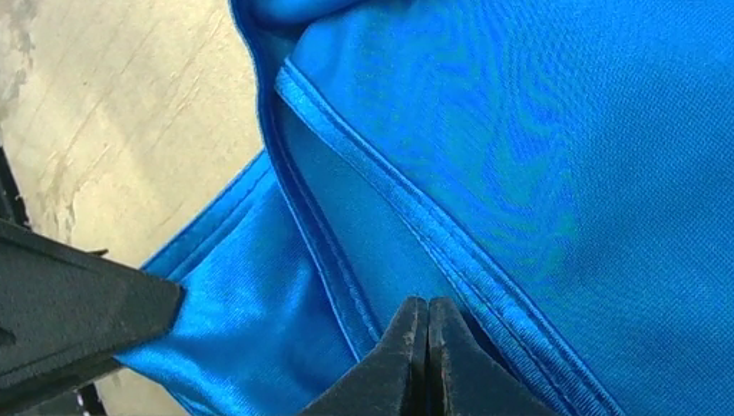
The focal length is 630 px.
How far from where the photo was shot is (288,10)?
18.4 cm

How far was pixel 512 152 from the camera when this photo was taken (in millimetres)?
136

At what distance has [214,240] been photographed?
170 mm

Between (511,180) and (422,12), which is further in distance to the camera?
(422,12)

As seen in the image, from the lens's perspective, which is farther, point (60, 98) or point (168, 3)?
point (60, 98)

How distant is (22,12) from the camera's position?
0.372 m

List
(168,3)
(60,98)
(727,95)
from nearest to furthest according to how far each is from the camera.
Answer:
1. (727,95)
2. (168,3)
3. (60,98)

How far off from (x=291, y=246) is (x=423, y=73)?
0.056 meters

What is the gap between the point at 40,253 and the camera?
0.149 meters

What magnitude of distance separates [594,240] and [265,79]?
0.357 feet

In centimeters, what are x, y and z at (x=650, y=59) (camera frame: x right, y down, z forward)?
(5.4, -2.8, 11.5)

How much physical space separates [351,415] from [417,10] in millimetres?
110

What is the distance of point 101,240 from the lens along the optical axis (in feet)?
0.953

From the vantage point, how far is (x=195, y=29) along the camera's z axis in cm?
24.5

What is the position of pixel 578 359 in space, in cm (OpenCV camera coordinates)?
(4.3, 3.1, 12.2)

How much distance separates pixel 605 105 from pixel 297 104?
0.089 meters

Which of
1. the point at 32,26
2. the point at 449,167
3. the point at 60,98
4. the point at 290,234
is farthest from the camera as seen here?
the point at 32,26

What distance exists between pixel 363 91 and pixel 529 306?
0.236 ft

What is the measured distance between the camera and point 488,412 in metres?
0.078

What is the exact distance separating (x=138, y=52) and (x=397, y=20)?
15.4 centimetres

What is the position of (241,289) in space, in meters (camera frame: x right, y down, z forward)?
(-0.030, 0.020, 0.156)

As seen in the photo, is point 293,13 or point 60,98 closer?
point 293,13

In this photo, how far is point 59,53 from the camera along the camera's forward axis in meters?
0.333
